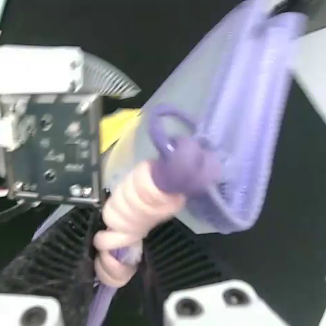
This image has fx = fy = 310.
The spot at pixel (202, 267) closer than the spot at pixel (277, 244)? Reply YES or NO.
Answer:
YES
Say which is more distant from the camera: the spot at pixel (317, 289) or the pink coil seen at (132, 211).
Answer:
The spot at pixel (317, 289) is further.
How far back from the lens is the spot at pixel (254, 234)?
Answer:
0.416 meters, roughly.
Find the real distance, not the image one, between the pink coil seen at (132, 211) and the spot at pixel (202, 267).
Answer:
My estimate is 0.027 meters.
